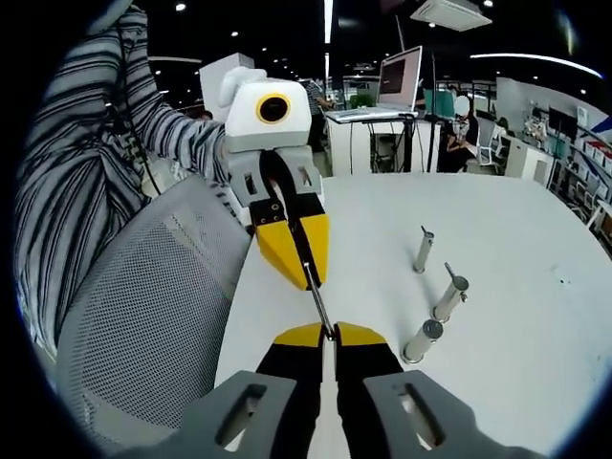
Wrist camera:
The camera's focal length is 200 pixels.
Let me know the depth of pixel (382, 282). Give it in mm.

Its depth is about 254 mm.

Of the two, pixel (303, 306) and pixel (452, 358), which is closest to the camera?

Pixel (452, 358) is the nearer one.

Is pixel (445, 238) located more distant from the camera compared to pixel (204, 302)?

Yes

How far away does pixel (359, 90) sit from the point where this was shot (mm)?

3744 mm, roughly.

